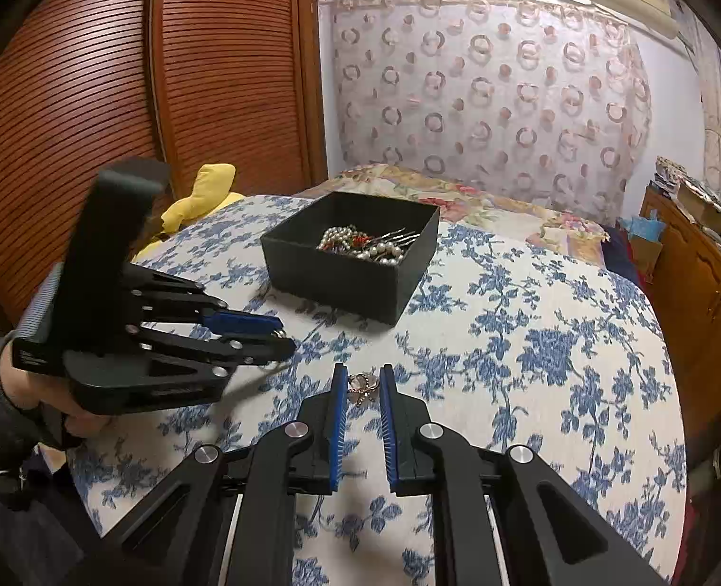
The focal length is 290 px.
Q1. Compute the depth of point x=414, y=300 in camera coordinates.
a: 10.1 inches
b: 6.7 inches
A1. a

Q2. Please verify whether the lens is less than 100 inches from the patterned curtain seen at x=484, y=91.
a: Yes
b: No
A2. a

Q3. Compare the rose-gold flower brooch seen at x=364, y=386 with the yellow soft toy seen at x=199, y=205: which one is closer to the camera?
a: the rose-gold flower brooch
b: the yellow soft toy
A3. a

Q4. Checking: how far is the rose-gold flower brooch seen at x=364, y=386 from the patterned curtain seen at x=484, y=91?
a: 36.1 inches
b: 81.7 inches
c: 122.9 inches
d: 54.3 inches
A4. b

